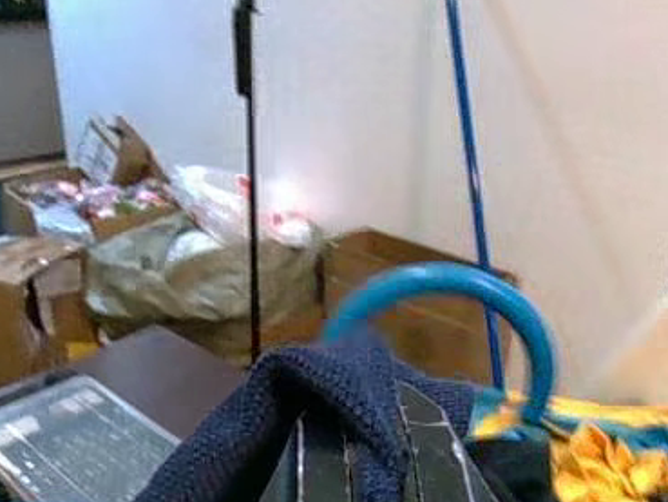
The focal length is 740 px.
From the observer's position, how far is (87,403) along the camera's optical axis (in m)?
0.463

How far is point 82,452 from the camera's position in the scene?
41.7 centimetres

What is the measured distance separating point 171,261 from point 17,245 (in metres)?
0.397

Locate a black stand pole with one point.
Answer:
(250, 138)

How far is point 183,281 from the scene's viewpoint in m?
1.610

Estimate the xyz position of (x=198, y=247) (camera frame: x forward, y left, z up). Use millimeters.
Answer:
(1688, 308, 6)

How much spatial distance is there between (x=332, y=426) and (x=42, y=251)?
1766 millimetres

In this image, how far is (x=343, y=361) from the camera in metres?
0.101

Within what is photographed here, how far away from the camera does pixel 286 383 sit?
0.101 metres

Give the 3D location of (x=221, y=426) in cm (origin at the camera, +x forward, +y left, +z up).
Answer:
(10.1, 1.6, -2.4)

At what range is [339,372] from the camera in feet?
0.319

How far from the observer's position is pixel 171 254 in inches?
66.30

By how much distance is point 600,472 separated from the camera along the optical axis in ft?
2.128
